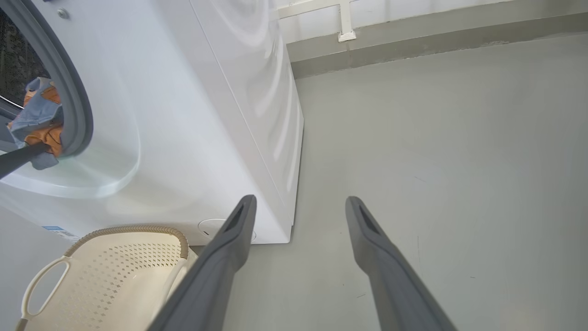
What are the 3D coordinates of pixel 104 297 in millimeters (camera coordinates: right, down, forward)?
(-379, 266, 427)

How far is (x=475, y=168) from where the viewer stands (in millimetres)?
434

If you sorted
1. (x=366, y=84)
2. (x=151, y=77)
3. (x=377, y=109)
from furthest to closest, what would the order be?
1. (x=366, y=84)
2. (x=377, y=109)
3. (x=151, y=77)

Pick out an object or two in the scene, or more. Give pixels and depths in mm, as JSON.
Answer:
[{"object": "small blue label", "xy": [55, 229], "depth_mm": 473}]

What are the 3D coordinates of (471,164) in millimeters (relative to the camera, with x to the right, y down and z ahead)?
(357, 1, 440)

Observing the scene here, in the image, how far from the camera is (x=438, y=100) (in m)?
0.598

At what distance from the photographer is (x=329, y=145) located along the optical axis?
586 mm

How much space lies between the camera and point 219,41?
0.759 feet

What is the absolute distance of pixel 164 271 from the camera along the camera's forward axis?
453 millimetres

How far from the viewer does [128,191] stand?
326 millimetres

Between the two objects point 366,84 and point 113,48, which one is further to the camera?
point 366,84

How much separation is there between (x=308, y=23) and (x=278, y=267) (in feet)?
2.934

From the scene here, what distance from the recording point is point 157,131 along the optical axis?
234mm

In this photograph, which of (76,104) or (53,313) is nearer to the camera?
(76,104)

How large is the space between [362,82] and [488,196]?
507mm

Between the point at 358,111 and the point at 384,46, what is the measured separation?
32.1cm

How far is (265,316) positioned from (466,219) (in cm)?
37.0

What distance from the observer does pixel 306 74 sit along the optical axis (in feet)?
2.848
